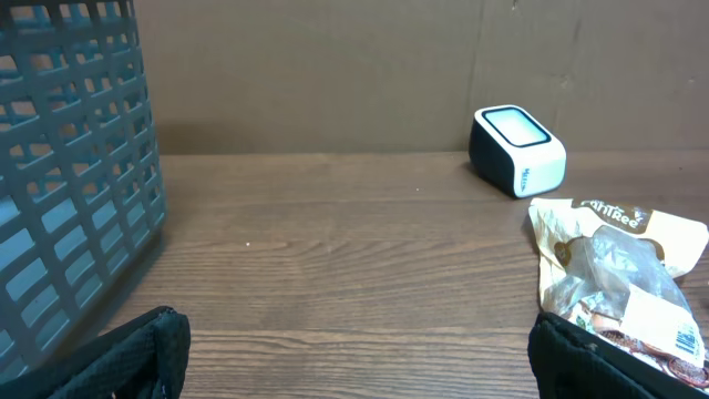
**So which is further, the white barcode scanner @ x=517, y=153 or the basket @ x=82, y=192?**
white barcode scanner

